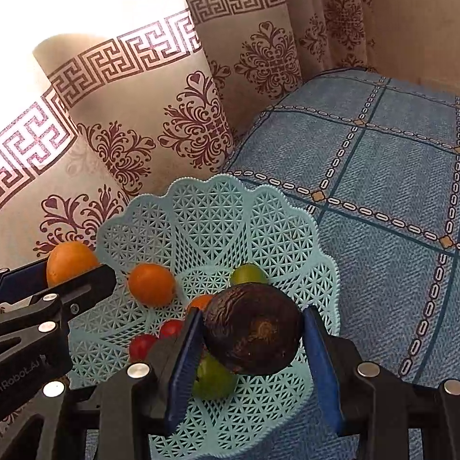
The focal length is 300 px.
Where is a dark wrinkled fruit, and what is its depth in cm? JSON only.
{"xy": [254, 326], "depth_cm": 10.8}
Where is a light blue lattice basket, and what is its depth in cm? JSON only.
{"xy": [204, 229], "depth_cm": 25.8}
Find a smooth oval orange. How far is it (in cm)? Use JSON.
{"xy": [151, 283], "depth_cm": 22.5}
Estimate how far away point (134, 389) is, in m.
0.068
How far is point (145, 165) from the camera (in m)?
0.368
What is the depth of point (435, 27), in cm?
61.5
